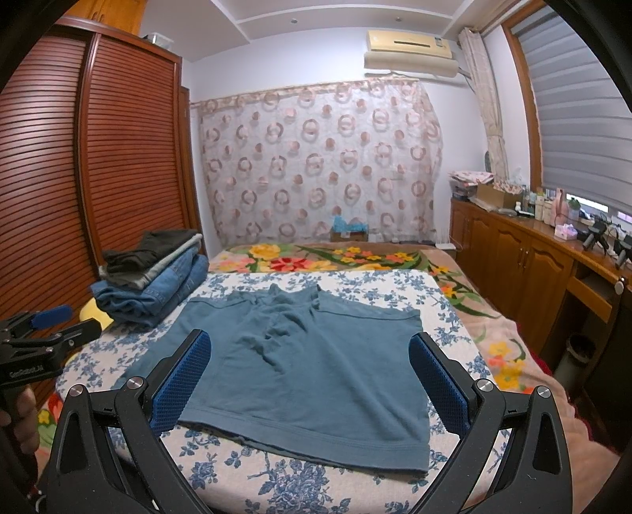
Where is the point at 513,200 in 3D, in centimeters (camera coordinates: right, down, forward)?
(140.9, -42.7, 120.3)

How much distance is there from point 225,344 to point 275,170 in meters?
2.00

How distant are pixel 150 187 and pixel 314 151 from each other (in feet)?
4.68

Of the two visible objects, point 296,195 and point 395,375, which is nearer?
point 395,375

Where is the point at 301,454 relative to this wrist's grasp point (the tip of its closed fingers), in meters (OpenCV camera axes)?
(-0.009, 0.144, 0.046)

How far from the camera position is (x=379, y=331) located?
13.46 inches

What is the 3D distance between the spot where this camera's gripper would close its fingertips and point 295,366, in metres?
0.19

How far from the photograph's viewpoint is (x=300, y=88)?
1.77m

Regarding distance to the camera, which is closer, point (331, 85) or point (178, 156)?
point (178, 156)

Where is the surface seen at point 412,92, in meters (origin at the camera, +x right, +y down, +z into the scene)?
(0.910, -1.500, 1.625)

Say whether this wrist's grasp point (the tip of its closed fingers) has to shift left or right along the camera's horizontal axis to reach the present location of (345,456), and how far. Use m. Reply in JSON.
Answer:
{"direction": "right", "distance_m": 0.032}

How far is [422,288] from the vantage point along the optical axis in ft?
1.47

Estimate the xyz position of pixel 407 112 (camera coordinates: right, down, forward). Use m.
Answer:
(0.857, -1.309, 1.708)

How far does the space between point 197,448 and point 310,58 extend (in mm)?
2528

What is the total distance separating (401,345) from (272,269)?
3.471ft

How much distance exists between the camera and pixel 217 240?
7.892ft

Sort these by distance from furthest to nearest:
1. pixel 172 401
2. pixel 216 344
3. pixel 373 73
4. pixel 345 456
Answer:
pixel 373 73
pixel 216 344
pixel 345 456
pixel 172 401

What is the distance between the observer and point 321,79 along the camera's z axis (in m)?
1.72

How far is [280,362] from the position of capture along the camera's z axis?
29.5 centimetres

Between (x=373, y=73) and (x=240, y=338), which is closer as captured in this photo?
(x=240, y=338)

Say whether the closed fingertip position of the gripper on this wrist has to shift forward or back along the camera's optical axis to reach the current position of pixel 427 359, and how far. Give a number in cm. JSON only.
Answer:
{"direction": "back", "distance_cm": 4.2}

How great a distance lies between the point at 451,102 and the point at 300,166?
1588 mm

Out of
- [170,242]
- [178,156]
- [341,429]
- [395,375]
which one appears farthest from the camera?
[178,156]

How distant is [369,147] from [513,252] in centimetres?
143.3

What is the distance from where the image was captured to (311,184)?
209.7cm

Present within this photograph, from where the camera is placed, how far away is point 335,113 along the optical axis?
183.1 centimetres

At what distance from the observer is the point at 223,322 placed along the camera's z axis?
0.39m
